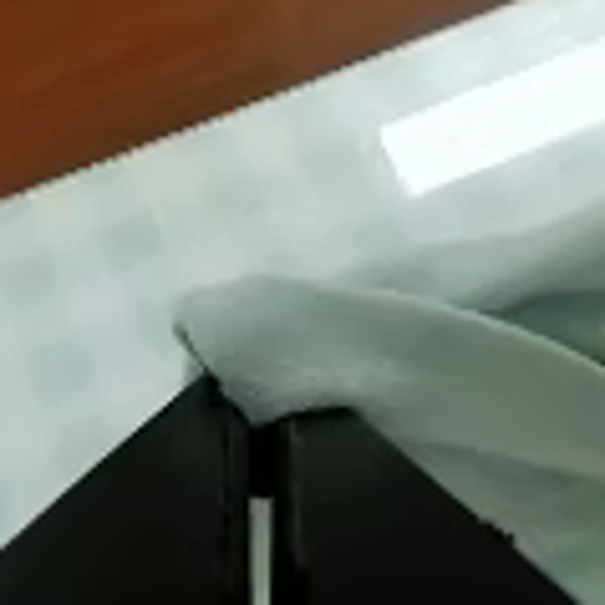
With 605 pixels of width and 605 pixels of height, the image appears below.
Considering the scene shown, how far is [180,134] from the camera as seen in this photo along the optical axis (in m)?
0.902

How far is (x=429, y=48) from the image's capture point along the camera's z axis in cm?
92.8

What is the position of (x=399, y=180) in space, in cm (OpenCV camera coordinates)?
(6.9, -8.7, 86.6)

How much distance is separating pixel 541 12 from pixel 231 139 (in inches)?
10.37

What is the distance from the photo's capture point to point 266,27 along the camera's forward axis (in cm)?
94.6

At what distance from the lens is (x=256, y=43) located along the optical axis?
3.081 feet

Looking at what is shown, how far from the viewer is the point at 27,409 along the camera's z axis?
2.594ft

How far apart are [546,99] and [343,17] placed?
17.3cm

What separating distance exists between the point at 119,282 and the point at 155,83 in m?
0.178

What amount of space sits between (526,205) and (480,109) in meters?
0.092

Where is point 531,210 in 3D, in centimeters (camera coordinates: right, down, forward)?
(15.8, -6.3, 84.5)

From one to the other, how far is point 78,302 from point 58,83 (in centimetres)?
20.1

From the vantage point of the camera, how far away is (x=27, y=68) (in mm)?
942

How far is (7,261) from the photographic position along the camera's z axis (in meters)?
0.853

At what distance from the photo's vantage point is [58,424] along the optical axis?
30.85 inches

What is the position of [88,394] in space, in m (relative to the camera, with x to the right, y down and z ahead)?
(-0.138, 0.059, 0.794)

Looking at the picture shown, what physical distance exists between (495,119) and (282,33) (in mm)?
183

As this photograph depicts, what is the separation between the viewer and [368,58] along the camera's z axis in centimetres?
92.7
